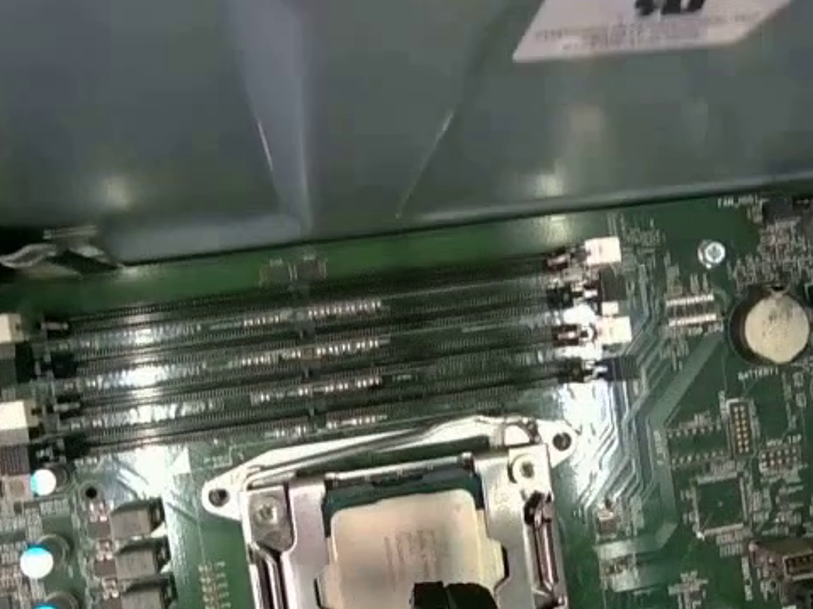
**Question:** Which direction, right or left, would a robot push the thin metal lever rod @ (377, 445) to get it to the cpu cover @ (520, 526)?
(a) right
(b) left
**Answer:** (a)

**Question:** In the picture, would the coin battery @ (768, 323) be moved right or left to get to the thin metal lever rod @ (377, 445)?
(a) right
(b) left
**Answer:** (b)

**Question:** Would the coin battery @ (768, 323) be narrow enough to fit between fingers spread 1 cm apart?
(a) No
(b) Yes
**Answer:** (a)

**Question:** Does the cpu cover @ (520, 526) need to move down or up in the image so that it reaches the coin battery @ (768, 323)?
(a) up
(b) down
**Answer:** (a)

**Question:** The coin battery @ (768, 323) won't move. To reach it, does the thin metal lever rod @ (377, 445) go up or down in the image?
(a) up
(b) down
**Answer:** (a)

